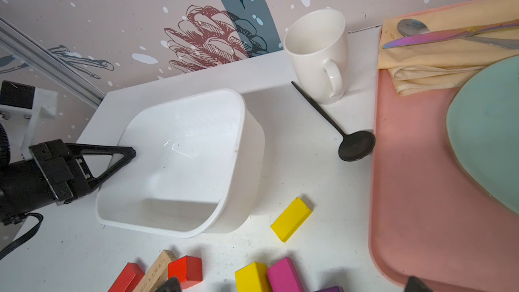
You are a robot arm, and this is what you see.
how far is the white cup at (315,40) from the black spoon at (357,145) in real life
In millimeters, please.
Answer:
It's about 158 mm.
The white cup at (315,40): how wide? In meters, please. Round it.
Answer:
0.07 m wide.
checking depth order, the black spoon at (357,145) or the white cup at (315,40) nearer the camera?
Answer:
The black spoon is closer to the camera.
